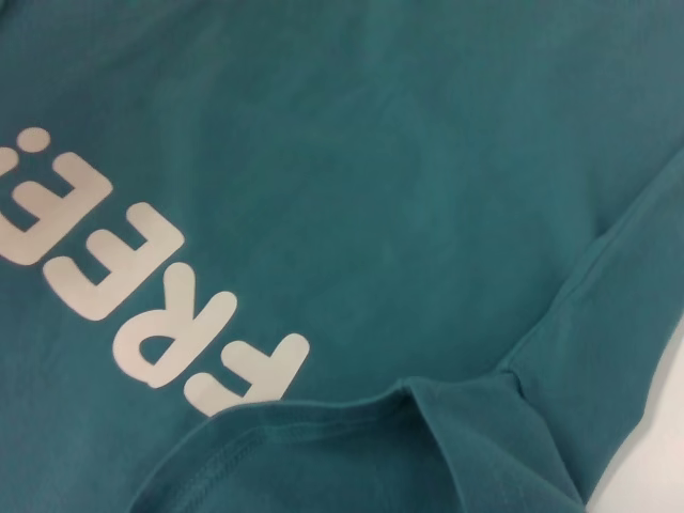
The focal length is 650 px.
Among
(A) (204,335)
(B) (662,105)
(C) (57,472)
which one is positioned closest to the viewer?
(C) (57,472)

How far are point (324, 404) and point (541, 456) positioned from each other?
0.278 ft

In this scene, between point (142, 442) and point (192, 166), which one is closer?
point (142, 442)

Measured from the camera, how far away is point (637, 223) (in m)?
0.32

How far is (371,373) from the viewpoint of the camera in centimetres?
27.1

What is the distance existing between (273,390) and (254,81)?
16.1 centimetres

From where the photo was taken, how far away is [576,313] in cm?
29.6

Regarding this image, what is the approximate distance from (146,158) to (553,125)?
20.9 cm

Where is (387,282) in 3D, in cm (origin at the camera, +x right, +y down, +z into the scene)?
(1.8, 1.1, 29.1)

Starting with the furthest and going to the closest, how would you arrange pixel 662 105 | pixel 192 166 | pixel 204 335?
pixel 662 105, pixel 192 166, pixel 204 335

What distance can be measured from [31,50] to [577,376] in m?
0.30

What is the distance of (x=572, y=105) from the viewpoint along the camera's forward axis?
1.164 ft

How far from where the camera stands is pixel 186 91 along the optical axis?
0.32 meters

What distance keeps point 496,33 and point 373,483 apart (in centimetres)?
25.8

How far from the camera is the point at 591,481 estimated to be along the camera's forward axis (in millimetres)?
259

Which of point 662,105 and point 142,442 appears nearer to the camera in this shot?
point 142,442

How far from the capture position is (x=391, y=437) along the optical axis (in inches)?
10.21

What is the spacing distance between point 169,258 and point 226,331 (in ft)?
0.14

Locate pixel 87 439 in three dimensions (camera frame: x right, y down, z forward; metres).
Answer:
(-0.098, 0.068, 0.245)

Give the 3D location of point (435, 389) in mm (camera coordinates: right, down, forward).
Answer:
(34, 51, 255)

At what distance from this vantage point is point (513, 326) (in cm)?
29.1

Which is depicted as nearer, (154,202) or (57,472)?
(57,472)

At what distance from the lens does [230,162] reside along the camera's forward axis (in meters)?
0.31
